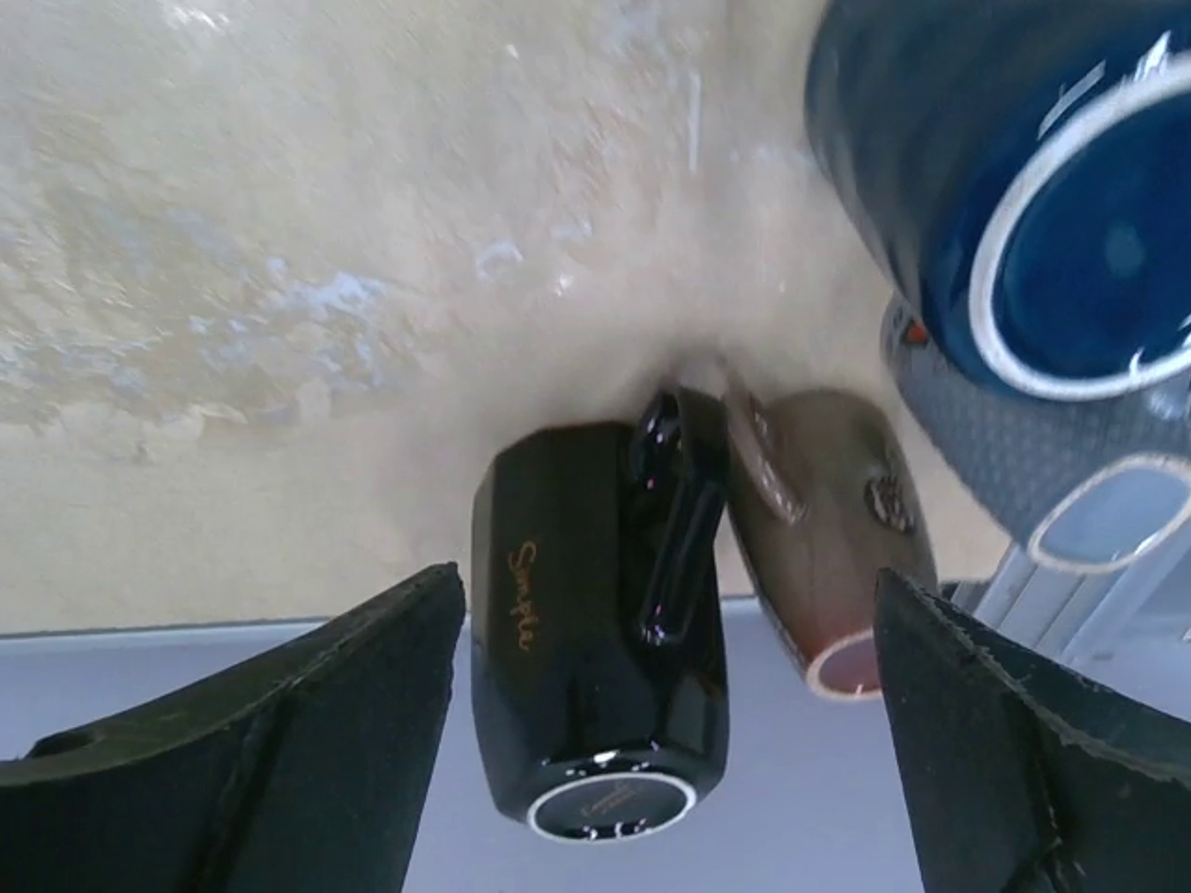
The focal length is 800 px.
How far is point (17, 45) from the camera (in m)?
0.168
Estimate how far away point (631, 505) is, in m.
0.245
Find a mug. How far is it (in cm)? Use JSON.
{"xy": [598, 679], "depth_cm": 21.0}
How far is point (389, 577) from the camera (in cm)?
30.9
